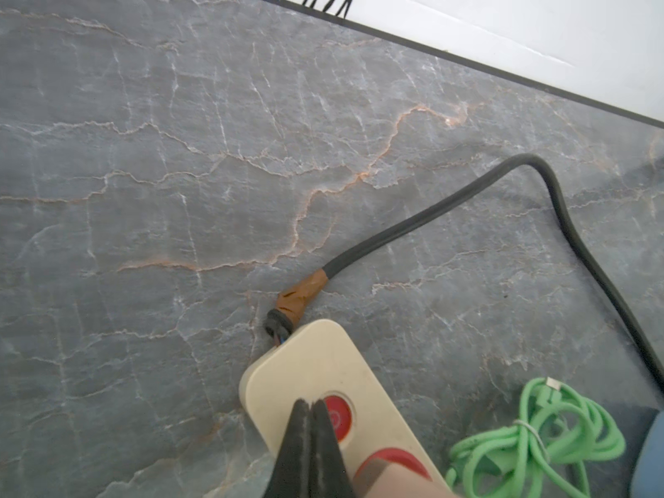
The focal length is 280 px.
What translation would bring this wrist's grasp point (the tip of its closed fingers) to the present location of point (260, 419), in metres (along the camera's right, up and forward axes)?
(-0.017, -0.004, 0.000)

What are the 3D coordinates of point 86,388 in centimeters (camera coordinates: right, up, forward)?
(-9.4, -5.0, 9.8)

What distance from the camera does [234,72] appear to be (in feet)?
0.53

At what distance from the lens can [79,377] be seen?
0.322ft

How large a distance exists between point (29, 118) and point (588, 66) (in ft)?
1.58

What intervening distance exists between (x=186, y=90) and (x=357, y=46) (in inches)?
5.11

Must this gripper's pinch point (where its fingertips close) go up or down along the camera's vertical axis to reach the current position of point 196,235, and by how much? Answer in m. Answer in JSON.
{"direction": "up", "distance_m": 0.058}

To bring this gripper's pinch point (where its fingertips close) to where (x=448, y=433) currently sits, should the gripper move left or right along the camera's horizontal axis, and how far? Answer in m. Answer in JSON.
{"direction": "right", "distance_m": 0.069}

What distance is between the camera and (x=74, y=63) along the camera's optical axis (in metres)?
0.13

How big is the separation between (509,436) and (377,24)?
0.971 ft

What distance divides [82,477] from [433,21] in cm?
36.3

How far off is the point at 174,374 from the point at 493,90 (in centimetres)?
31.1

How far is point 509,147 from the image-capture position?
9.60 inches

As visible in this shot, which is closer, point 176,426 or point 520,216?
point 176,426

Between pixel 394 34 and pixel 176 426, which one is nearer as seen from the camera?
pixel 176 426

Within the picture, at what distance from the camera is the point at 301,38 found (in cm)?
19.0

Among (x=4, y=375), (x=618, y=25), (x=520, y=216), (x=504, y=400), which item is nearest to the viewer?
(x=4, y=375)

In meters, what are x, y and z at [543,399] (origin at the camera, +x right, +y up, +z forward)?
(0.116, -0.078, 0.163)

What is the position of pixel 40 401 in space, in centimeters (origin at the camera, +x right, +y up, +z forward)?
(-10.7, -5.2, 9.2)

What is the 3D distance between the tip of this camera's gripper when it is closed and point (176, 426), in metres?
0.06

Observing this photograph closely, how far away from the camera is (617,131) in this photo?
323mm

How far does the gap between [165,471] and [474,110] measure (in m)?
0.29

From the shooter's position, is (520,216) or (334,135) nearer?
(334,135)

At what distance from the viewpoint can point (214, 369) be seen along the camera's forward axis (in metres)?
0.12

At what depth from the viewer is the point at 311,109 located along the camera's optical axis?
0.18 m

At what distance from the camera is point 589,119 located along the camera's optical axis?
12.17 inches

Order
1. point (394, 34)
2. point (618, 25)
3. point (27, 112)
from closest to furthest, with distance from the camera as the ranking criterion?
point (27, 112) → point (394, 34) → point (618, 25)
